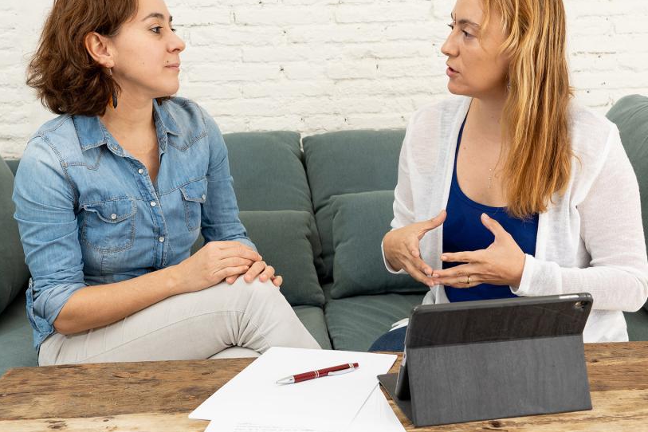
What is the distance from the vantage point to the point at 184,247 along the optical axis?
1.79 metres

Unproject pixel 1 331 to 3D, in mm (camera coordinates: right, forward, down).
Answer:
(-896, 2049, 320)

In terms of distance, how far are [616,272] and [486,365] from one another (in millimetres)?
571

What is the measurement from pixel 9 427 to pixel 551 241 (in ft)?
3.57

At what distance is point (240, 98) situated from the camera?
9.18ft

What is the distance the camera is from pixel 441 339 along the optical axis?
3.34 ft

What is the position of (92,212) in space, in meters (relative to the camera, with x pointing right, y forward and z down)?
(-0.51, 1.62, -0.01)

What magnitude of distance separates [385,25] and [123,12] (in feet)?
4.31

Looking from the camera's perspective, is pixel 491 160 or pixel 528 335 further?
pixel 491 160

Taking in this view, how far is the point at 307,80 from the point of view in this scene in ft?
9.14

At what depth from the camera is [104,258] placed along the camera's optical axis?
1.66 meters

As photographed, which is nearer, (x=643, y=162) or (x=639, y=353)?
(x=639, y=353)

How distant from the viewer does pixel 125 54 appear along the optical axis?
1683mm

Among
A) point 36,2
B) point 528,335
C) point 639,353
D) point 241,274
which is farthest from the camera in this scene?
point 36,2

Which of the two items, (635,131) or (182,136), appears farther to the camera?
(635,131)

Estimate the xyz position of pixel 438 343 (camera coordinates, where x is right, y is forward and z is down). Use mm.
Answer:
(161, 1019, 178)

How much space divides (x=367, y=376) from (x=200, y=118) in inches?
37.8

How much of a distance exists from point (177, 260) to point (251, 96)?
1.16 meters

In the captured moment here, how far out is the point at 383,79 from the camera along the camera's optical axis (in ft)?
9.15

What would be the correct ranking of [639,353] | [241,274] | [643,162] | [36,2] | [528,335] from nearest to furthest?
1. [528,335]
2. [639,353]
3. [241,274]
4. [643,162]
5. [36,2]

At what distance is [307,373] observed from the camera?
1144mm

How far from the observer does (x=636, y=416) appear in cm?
102

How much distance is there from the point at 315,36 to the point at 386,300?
1.07 meters
